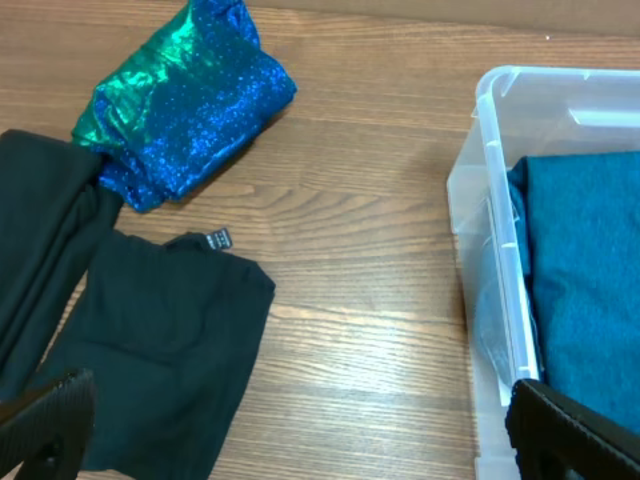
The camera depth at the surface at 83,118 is 42.4 cm.
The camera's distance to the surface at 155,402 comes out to 35.1 cm.
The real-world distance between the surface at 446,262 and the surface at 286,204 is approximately 16.9 cm.
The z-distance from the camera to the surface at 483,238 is 35.6 cm.
